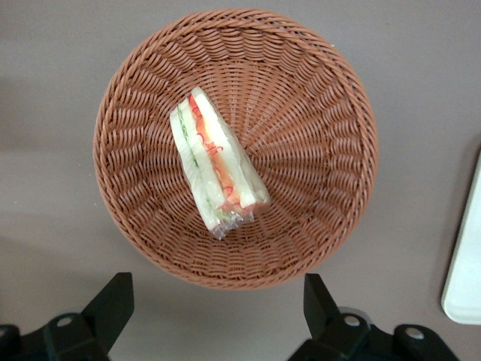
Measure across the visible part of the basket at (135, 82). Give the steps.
Actual size ≈ 28.8 cm
Opposite edges: (93, 149), (376, 149)
Apparent size = 376 − 93 = 283 px
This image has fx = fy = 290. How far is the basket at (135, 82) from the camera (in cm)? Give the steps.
Depth = focal length × actual size / apparent size = 290 × 28.8 / 283 = 29.5 cm
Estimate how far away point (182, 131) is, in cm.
28.8
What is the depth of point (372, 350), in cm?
9.7
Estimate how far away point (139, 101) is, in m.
0.31
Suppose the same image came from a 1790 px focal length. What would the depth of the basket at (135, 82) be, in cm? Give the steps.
Depth = focal length × actual size / apparent size = 1790 × 28.8 / 283 = 182.2 cm
